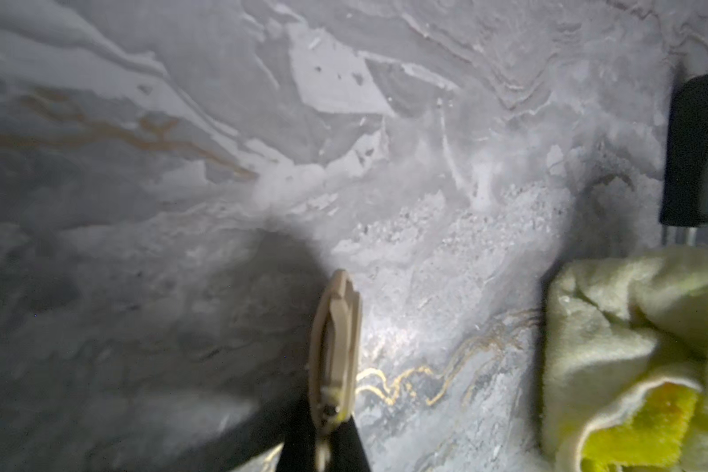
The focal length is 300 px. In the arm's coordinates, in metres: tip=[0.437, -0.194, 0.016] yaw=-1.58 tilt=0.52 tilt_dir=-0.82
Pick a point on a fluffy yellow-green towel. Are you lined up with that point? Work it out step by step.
Fluffy yellow-green towel: pixel (653, 420)
Where the gripper would land: (322, 412)
Offset right in the image ≈ 0.139 m
Offset up in the image ≈ -0.021 m
Image right, in the arm's axes = (cos(yaw), sin(yaw)) = (cos(-1.58), sin(-1.58)) = (-0.009, -1.000)
Image up, in the arm's axes = (-sin(yaw), cos(yaw)) = (1.000, -0.009)
Move = offset right × image right + offset up × image up = 0.139 × (-0.009, -1.000) + (-0.021) × (1.000, -0.009) = (-0.022, -0.139) m
Goal = tip + move = (0.437, -0.194) + (-0.022, -0.139) = (0.415, -0.333) m
Distance to move = √((-0.022)² + (-0.139)²) = 0.141 m
Lined up (within 0.02 m)? 0.141 ≥ 0.02, so no
